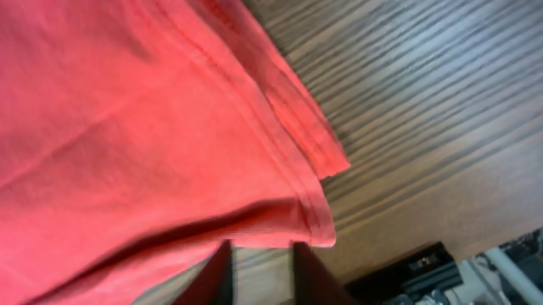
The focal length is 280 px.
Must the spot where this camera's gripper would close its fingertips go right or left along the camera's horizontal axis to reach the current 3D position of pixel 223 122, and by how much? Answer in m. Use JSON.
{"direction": "left", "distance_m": 0.022}

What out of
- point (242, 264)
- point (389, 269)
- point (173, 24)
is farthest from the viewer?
point (389, 269)

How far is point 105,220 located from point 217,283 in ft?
0.436

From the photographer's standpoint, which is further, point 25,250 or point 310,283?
point 25,250

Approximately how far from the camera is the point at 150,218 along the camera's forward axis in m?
0.168

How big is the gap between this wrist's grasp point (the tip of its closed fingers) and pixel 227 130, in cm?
6.8

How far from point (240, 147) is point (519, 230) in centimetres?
28.4

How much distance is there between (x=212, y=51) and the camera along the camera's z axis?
0.381 feet

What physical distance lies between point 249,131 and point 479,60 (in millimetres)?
124

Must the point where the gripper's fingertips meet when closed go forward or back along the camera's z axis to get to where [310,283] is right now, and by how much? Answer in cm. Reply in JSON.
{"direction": "back", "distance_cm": 3.1}

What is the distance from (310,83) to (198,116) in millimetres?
57

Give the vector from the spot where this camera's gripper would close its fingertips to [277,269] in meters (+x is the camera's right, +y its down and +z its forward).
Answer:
(0.008, 0.066, 0.139)

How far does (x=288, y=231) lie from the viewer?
172 mm

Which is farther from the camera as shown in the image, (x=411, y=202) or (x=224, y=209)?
(x=411, y=202)

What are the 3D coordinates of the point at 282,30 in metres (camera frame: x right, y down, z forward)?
(0.006, -0.052, 0.117)

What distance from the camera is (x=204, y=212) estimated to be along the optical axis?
171mm

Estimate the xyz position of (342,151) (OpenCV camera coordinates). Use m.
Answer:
(0.042, 0.000, 0.159)

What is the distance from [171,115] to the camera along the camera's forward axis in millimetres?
131

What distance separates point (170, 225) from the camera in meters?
0.174

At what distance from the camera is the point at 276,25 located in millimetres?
116

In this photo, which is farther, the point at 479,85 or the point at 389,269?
the point at 389,269

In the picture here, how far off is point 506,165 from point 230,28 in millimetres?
212

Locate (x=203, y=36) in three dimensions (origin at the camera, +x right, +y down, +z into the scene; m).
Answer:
(-0.027, -0.047, 0.112)

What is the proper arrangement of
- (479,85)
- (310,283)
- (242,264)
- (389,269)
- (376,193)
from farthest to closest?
(389,269) > (242,264) > (376,193) > (479,85) > (310,283)

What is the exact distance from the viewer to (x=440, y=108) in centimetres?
15.5

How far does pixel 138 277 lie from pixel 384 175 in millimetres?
183

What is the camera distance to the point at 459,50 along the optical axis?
0.135 metres
